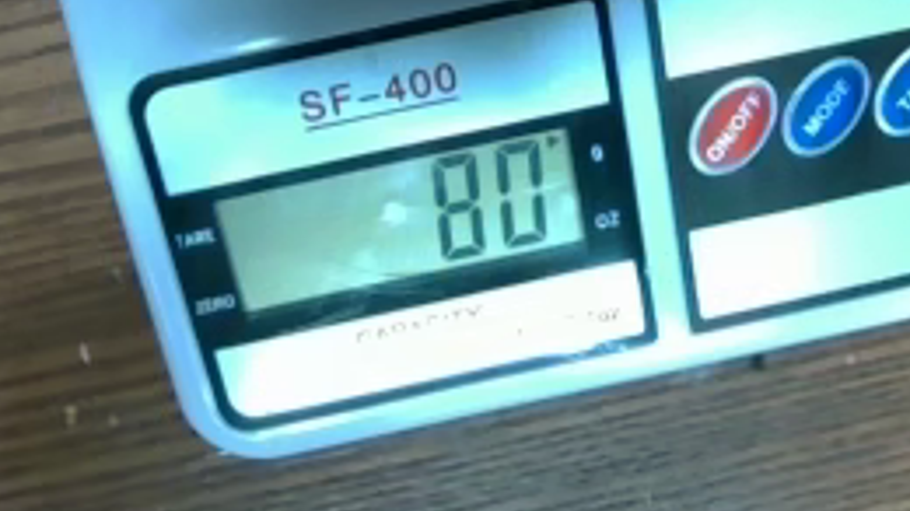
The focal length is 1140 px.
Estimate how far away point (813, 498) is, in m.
0.204
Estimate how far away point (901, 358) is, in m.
0.201
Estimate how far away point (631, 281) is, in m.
0.177
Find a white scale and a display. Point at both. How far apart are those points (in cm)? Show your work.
White scale: pixel (526, 169), depth ≈ 17.0 cm
Display: pixel (432, 211), depth ≈ 17.0 cm
Gap in the image plane ≈ 1.5 cm
Depth gap = 17.0 - 17.0 = 0.0 cm
Distance = sqrt(gap in the image plane^2 + depth gap^2) = sqrt(1.5^2 + 0.0^2) = 1.5 cm
